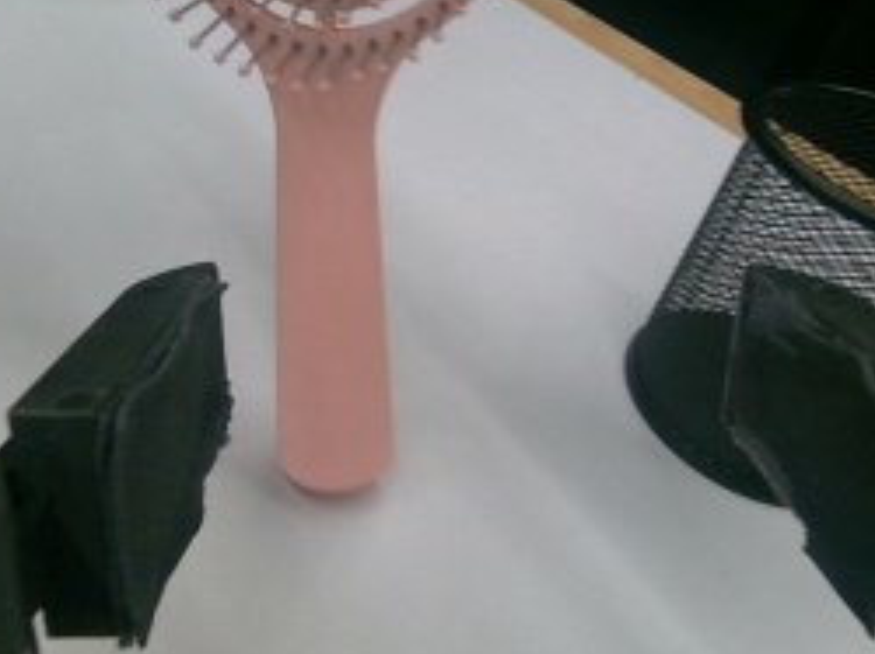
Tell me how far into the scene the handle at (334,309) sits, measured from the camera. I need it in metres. roughly 0.163 m
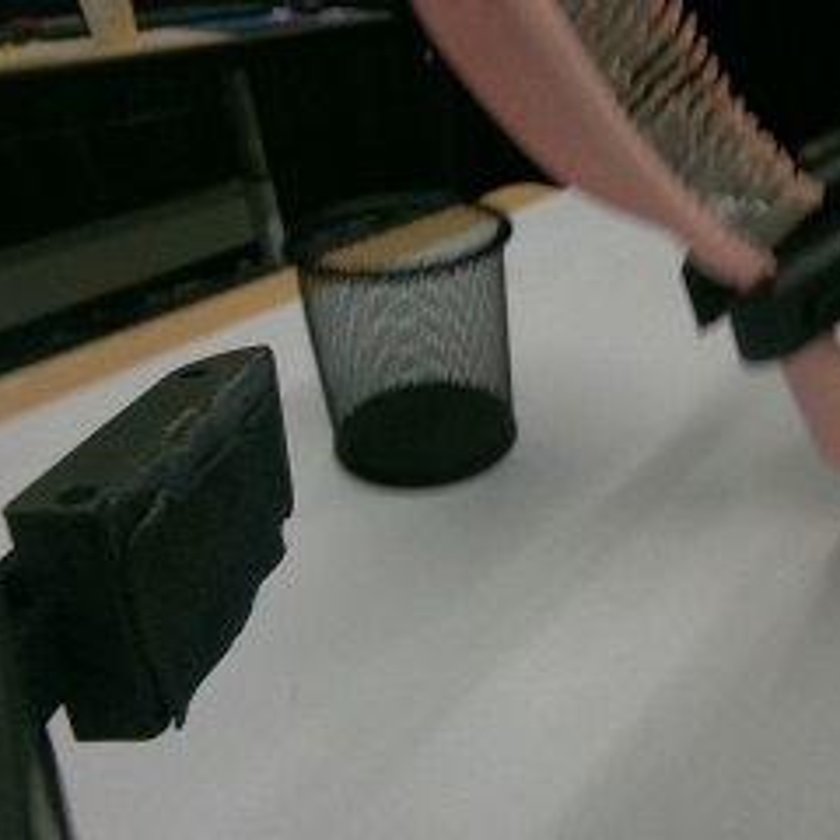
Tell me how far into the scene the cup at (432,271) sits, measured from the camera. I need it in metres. roughly 0.264 m
